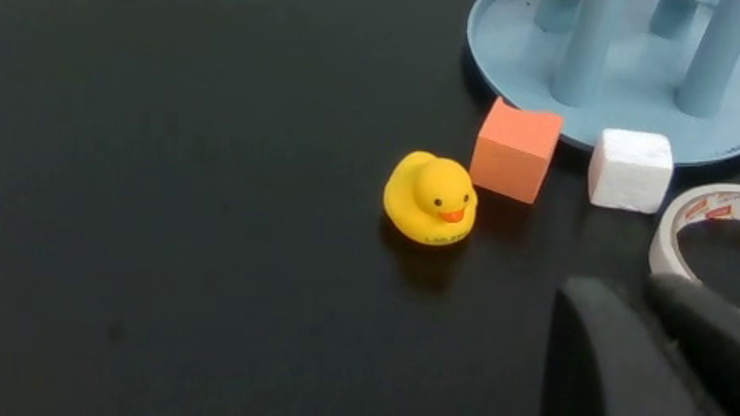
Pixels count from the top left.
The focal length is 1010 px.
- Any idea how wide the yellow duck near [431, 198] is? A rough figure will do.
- 46 mm
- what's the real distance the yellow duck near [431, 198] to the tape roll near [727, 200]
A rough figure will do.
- 172 mm
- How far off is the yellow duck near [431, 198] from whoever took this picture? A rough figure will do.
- 508 mm
